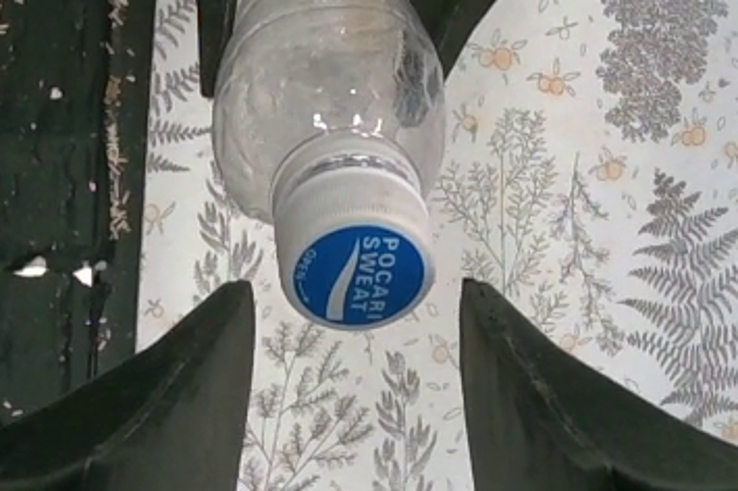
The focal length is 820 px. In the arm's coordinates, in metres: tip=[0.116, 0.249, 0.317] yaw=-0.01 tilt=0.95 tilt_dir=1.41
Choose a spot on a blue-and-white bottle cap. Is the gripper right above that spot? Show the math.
Blue-and-white bottle cap: pixel (352, 225)
Going straight down, the gripper lands at: (354, 296)
Gap right in the image ≈ -0.001 m
Gap up in the image ≈ 0.013 m
Image right, in the arm's axes = (cos(yaw), sin(yaw)) = (cos(-0.01), sin(-0.01)) = (1.000, -0.010)
Image up, in the arm's axes = (-sin(yaw), cos(yaw)) = (0.010, 1.000)
Move = gap right * image right + gap up * image up = -0.001 * (1.000, -0.010) + 0.013 * (0.010, 1.000) = (-0.001, 0.013) m
New position = tip + move = (0.116, 0.249) + (-0.001, 0.013) = (0.115, 0.262) m
Length of the move = sqrt((-0.001)^2 + 0.013^2) = 0.013 m
Lined up (within 0.02 m)? 0.013 < 0.02, so yes
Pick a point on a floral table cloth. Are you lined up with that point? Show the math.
Floral table cloth: pixel (620, 132)
Going straight down, the gripper lands at: (354, 296)
Gap right in the image ≈ 0.217 m
Gap up in the image ≈ 0.075 m
Image right, in the arm's axes = (cos(yaw), sin(yaw)) = (cos(-0.01), sin(-0.01)) = (1.000, -0.010)
Image up, in the arm's axes = (-sin(yaw), cos(yaw)) = (0.010, 1.000)
Move = gap right * image right + gap up * image up = 0.217 * (1.000, -0.010) + 0.075 * (0.010, 1.000) = (0.218, 0.073) m
New position = tip + move = (0.116, 0.249) + (0.218, 0.073) = (0.334, 0.322) m
Length of the move = sqrt(0.218^2 + 0.073^2) = 0.230 m
Lined up (within 0.02 m)? 0.230 >= 0.02, so no
